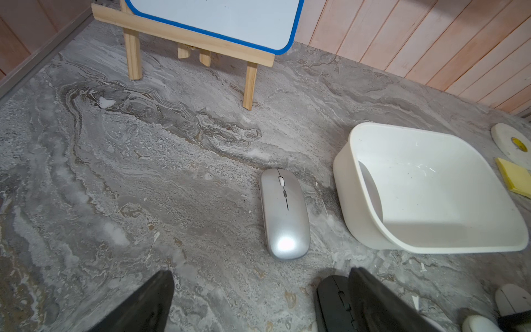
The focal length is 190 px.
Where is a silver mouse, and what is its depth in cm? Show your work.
Position in the image: (284, 212)
Opposite edges: (263, 216), (307, 211)
Span in pixels = √((307 − 263)² + (216 − 211)²) = 44 px
Actual span ≈ 5.5 cm
Distance from the camera = focal length × actual span / span in pixels = 190 × 5.5 / 44 = 23.8 cm
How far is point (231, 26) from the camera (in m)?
0.235
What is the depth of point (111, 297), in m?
0.172
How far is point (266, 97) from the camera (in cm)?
33.7
